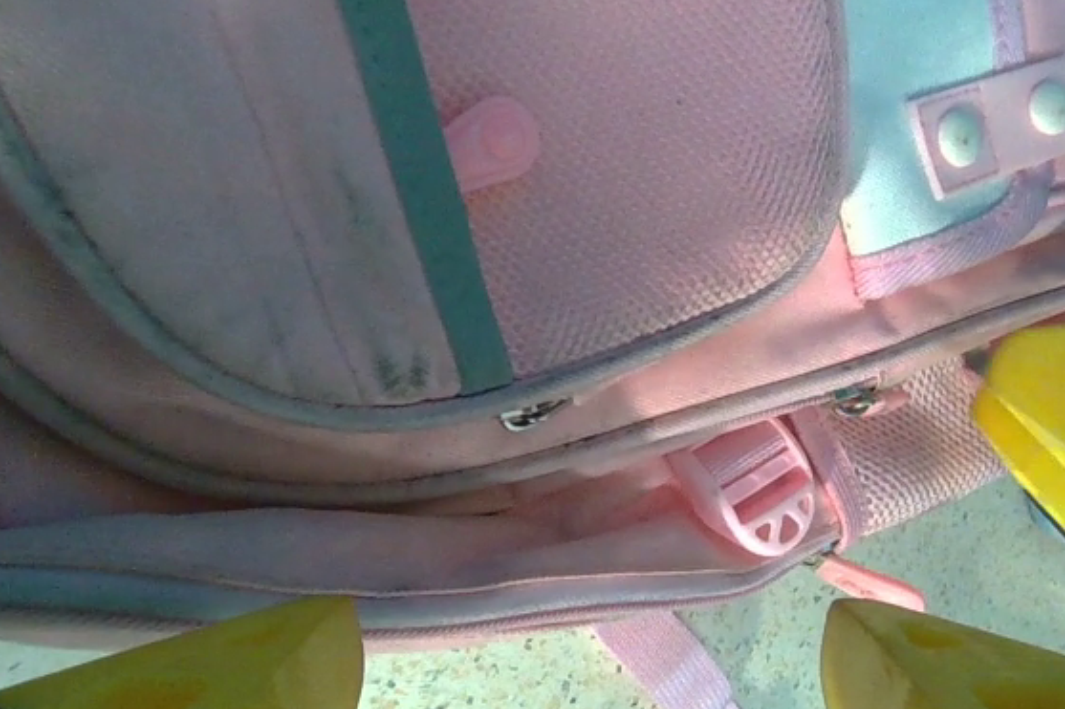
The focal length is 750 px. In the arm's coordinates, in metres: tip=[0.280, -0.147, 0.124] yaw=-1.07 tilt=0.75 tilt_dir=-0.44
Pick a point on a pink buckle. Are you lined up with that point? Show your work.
Pink buckle: pixel (756, 492)
Spot straight below the gripper: (412, 537)
Offset right in the picture ~ 0.089 m
Offset up in the picture ~ -0.003 m
Picture right, in the arm's axes = (cos(yaw), sin(yaw)) = (cos(-1.07), sin(-1.07)) = (0.480, -0.877)
Picture up, in the arm's axes = (-sin(yaw), cos(yaw)) = (0.877, 0.480)
Move = offset right * picture right + offset up * picture up = 0.089 * (0.480, -0.877) + (-0.003) * (0.877, 0.480) = (0.040, -0.079) m
Target = tip + move = (0.280, -0.147) + (0.040, -0.079) = (0.320, -0.226) m
Length of the move = sqrt(0.040**2 + (-0.079)**2) = 0.089 m
Lined up (within 0.02 m)? 0.089 >= 0.02, so no
